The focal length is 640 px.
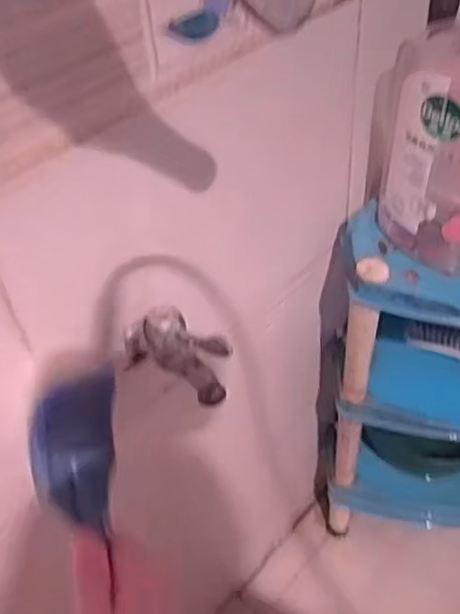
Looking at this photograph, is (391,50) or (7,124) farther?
(391,50)

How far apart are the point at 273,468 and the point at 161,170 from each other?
505 millimetres

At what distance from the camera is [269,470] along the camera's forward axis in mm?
812

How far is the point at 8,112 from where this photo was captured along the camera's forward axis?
1.021 ft

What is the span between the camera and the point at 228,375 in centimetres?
60.2

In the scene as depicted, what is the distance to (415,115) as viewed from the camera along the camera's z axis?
1.616 feet

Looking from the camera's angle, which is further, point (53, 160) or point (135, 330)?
point (135, 330)

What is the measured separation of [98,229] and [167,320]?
3.02 inches

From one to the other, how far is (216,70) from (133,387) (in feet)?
0.796

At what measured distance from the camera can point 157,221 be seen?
0.435 metres

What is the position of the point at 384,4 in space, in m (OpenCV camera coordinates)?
(0.125, -0.245, 0.493)

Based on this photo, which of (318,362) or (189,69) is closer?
(189,69)

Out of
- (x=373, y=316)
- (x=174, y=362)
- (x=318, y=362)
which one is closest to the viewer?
(x=174, y=362)

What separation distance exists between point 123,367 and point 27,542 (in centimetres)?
14.7

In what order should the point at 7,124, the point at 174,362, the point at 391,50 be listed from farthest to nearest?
1. the point at 391,50
2. the point at 174,362
3. the point at 7,124

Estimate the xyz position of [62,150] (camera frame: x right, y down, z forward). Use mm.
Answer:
(-89, -84, 344)

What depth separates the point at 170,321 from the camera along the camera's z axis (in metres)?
0.435

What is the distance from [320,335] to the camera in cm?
73.1

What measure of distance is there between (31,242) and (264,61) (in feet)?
0.656

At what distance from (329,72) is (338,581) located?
0.705m

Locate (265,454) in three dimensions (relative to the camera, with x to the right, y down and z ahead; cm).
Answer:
(4.4, 17.1, 77.8)

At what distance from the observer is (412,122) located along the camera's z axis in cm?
50.0

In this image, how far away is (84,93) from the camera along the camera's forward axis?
33.2cm
